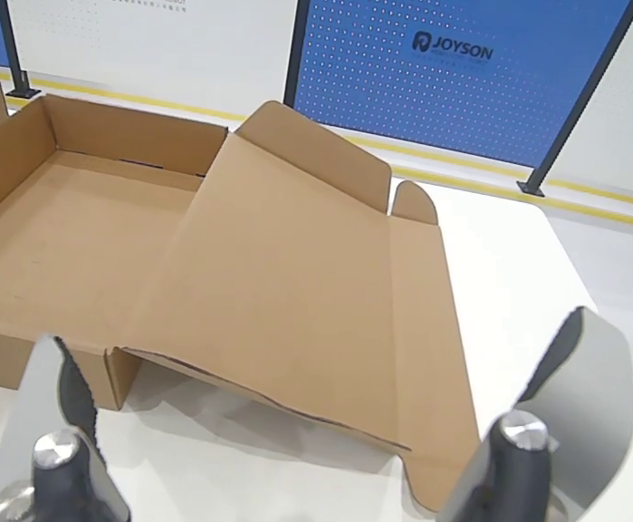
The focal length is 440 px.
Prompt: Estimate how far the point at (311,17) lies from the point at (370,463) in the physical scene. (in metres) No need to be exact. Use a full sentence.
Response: Between the point at (370,463) and the point at (311,17), the distance is 2.3 m.

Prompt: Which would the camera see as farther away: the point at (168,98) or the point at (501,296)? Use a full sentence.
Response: Of the point at (168,98) and the point at (501,296), the camera is farther from the point at (168,98).

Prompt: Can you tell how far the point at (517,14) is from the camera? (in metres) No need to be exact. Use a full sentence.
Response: In this image, the depth of the point at (517,14) is roughly 2.2 m.

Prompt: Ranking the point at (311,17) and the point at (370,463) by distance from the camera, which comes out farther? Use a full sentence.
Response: Between the point at (370,463) and the point at (311,17), the one that lies farther from the camera is the point at (311,17).

